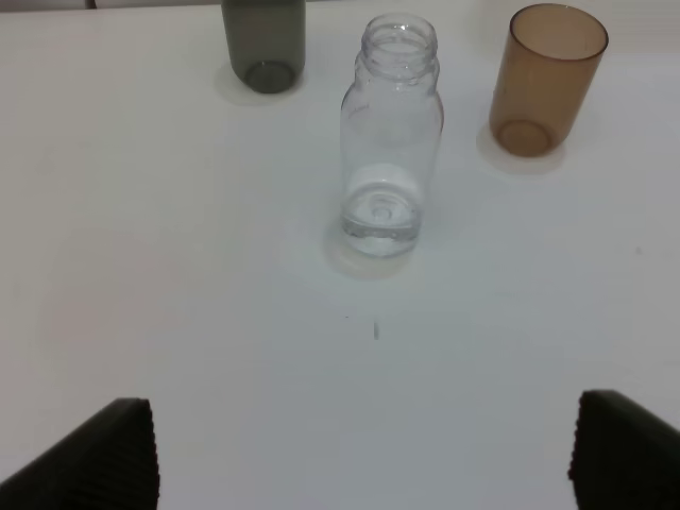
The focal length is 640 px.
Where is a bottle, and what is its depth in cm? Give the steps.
Position in the image: (393, 112)
Endpoints: (341, 135), (440, 135)
Span in the image = 440 - 341 = 99 px
Real span ≈ 5.8 cm
Distance = focal length · real span / span in the image = 640 · 5.8 / 99 = 37.5 cm
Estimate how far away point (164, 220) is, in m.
0.448
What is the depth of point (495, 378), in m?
0.383
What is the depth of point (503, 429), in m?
0.363
